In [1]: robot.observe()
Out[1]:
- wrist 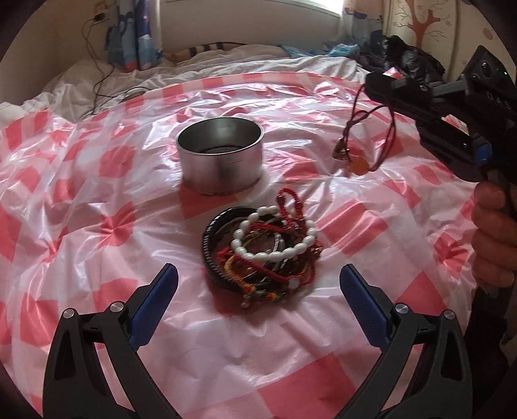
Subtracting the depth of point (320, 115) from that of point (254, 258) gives -19.9 cm.
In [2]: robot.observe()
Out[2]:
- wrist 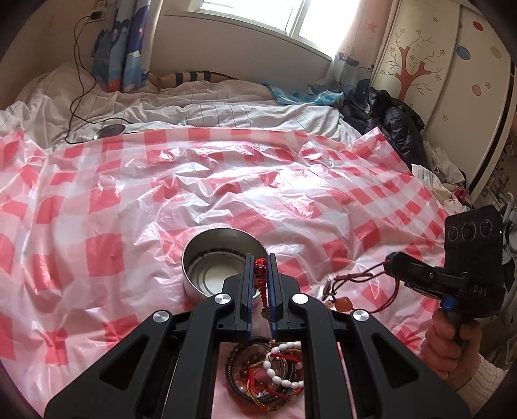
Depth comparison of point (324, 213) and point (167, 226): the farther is point (324, 213).
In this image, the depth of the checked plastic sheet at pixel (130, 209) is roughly 24.4 cm.
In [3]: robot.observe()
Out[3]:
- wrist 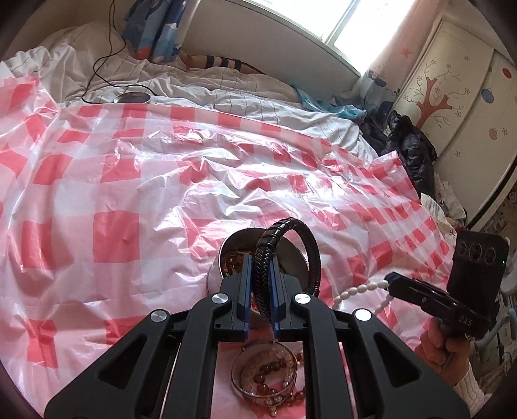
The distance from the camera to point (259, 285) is 10.4 cm.
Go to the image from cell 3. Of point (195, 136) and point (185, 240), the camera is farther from point (195, 136).
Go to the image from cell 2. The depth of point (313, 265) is 28.4 cm.
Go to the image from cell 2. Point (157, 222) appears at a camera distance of 26.2 cm.
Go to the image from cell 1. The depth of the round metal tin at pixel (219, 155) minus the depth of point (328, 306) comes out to 4.6 cm.
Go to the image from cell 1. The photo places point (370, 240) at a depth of 15.5 cm.
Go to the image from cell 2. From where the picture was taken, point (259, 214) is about 32.9 cm away.
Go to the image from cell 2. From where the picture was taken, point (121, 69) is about 47.4 cm away.
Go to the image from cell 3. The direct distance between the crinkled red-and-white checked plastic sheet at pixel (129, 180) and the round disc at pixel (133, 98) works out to 33.7 cm.
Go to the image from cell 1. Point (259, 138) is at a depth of 19.2 cm.
